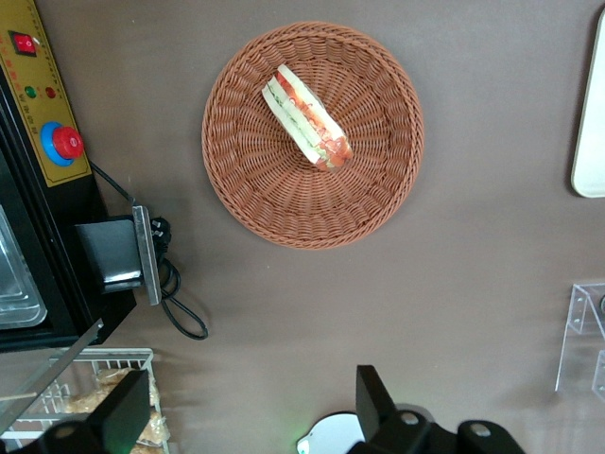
the round reddish-brown wicker basket near (x=303, y=207) distance from viewpoint ... 0.557 metres
the round reddish-brown wicker basket near (x=303, y=207) width ... 0.289 metres
